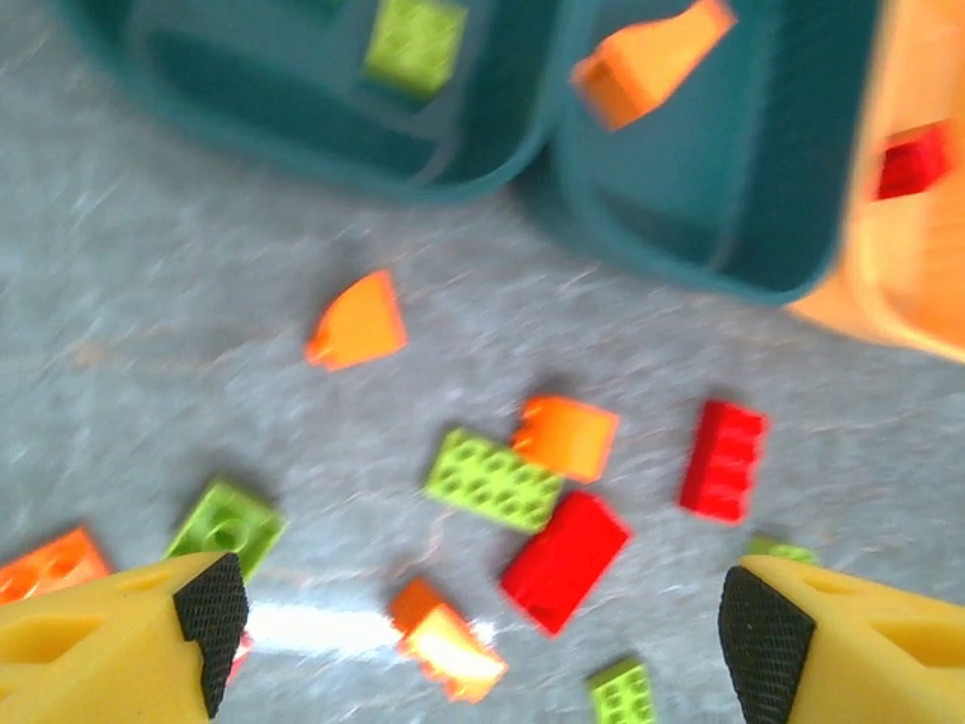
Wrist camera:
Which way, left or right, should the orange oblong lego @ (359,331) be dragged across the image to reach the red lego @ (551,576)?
right
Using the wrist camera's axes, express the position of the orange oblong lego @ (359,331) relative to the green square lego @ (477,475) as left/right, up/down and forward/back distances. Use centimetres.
4.6 cm left; 6.5 cm up; 4.6 cm back
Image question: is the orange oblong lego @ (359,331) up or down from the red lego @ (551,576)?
up
